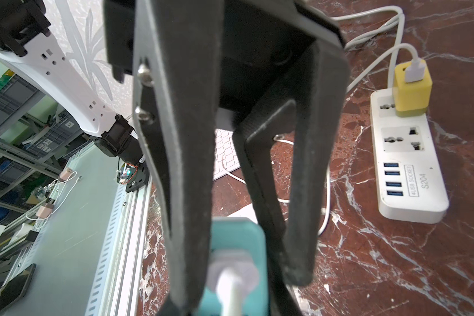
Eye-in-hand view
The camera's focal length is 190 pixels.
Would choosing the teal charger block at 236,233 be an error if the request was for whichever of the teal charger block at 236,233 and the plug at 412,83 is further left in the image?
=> no
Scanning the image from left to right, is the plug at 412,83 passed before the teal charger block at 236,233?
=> no
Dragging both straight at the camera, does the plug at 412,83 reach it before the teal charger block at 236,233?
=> no
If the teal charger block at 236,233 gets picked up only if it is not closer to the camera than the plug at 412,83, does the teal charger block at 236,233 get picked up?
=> no
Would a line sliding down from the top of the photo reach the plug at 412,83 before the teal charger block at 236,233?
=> yes
